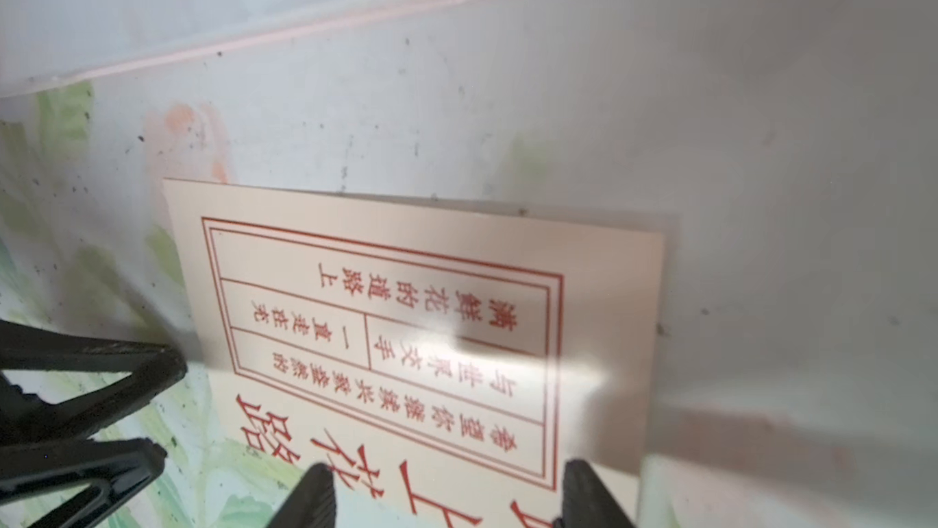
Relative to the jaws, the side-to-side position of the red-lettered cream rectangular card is 0.6 cm to the left.
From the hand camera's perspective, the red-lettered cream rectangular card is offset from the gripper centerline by 0.5 cm up.
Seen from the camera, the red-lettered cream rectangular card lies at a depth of 12.1 cm.
